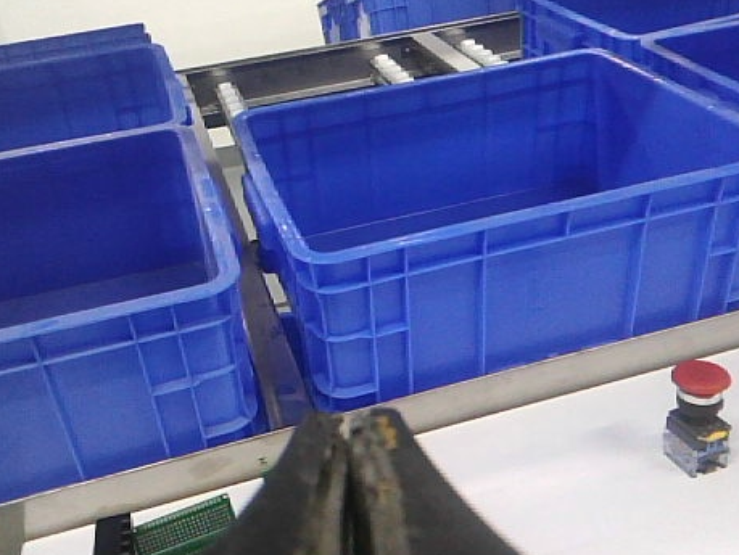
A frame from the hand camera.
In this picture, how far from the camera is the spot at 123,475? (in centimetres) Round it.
approximately 60 centimetres
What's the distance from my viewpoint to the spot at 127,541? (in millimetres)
approximately 449 millimetres
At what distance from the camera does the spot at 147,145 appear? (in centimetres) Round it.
approximately 78 centimetres
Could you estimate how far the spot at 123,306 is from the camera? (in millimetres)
approximately 531 millimetres
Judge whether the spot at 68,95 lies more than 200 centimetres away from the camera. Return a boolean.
false
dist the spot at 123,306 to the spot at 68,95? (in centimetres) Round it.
approximately 61 centimetres
